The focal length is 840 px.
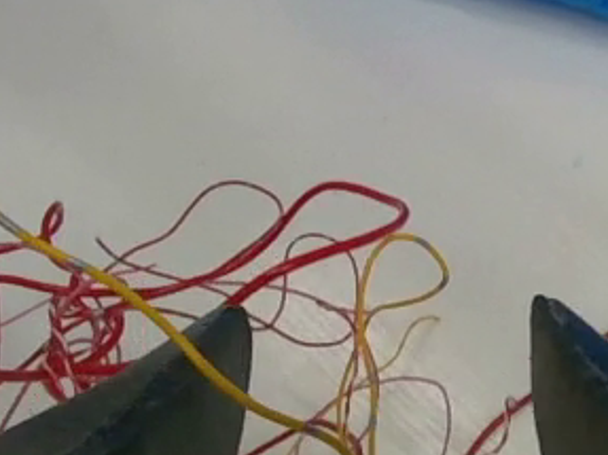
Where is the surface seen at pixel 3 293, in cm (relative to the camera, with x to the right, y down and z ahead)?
(-15.2, 3.3, 45.2)

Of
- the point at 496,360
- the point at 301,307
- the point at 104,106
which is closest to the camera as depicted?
the point at 496,360

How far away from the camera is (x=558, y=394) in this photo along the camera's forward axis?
95 mm

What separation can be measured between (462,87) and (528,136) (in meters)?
0.046

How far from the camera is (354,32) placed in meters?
0.476

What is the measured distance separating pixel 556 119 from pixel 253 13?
0.618 feet

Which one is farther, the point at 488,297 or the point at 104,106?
the point at 104,106

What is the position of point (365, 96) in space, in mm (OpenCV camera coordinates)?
(34, -72, 457)

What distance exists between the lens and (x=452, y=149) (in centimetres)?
43.2

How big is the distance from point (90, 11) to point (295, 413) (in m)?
0.281

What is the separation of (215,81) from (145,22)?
0.065 m

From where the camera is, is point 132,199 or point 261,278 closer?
point 261,278

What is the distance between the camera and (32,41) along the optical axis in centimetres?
52.1

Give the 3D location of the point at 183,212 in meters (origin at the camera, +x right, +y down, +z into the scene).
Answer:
(-0.062, -0.008, 0.450)

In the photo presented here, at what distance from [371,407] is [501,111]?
0.556 feet

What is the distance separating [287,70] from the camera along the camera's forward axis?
47.4cm

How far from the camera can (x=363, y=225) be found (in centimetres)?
42.5

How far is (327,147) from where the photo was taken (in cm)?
44.8

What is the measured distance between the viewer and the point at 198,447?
10.0 cm

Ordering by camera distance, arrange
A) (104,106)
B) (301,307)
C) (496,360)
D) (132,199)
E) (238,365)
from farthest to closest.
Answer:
1. (104,106)
2. (132,199)
3. (301,307)
4. (496,360)
5. (238,365)

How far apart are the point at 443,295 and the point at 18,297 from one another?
0.713 ft

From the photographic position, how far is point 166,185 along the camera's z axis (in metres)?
0.459

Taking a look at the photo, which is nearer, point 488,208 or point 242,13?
point 488,208
